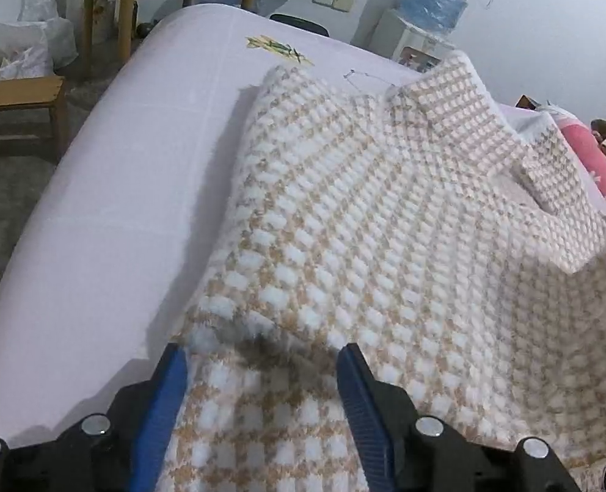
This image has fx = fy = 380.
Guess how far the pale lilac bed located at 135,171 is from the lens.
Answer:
6.8 in
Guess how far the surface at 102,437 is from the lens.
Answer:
2.6 in
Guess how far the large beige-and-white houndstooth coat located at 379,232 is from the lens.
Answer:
6.9 in
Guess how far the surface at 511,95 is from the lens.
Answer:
60.6 in
